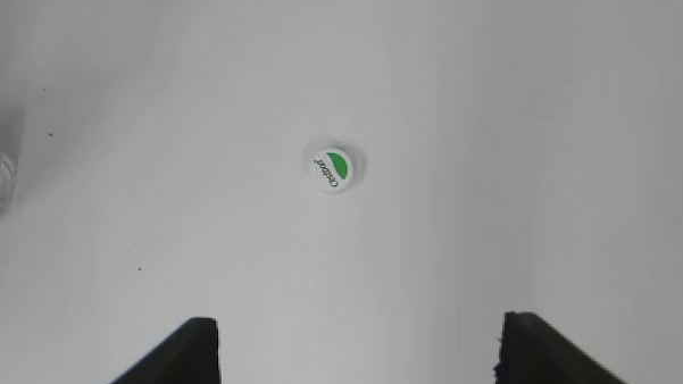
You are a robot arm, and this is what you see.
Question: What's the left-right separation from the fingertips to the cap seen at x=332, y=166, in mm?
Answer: 14 mm to the left.

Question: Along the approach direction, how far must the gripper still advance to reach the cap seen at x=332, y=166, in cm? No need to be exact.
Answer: Approximately 26 cm.

